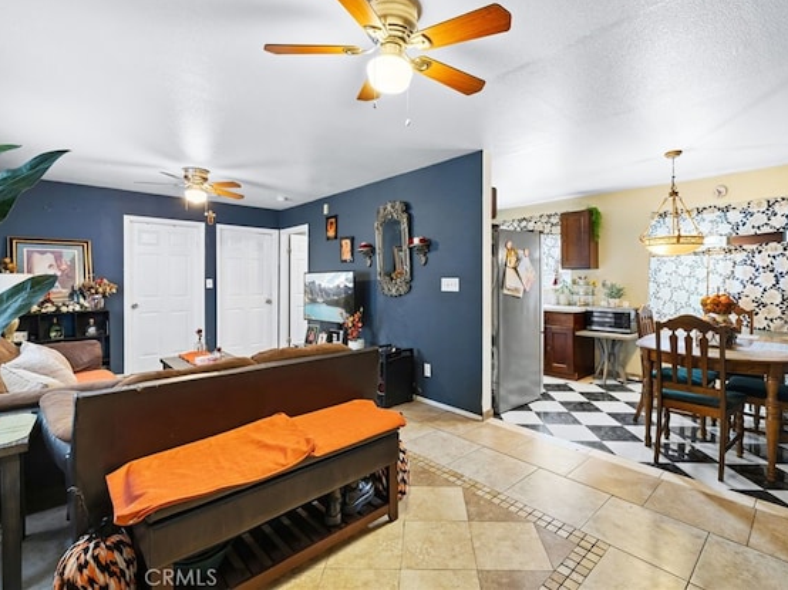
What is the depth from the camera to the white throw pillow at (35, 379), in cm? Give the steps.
Edge pixels: (1, 366), (61, 386)
True size across the view ≈ 36.7 cm
Size in the image = √((61 − 1)² + (386 − 366)²) = 63 px
Focal length ≈ 390 px
Distance = focal length × true size / size in the image = 390 × 36.7 / 63 = 227.2 cm
